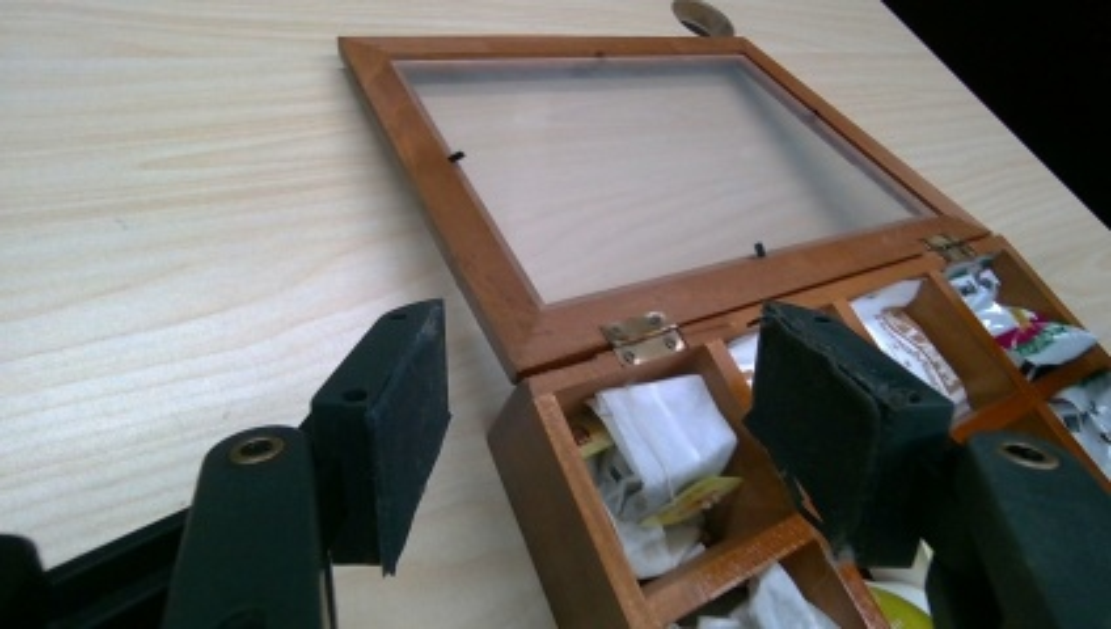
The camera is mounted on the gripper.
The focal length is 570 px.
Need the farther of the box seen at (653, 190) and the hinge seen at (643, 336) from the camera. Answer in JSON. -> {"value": "box"}
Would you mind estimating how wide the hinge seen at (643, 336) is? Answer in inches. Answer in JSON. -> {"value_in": 0.5}
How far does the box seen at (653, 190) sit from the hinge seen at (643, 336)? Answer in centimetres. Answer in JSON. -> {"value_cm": 13.6}
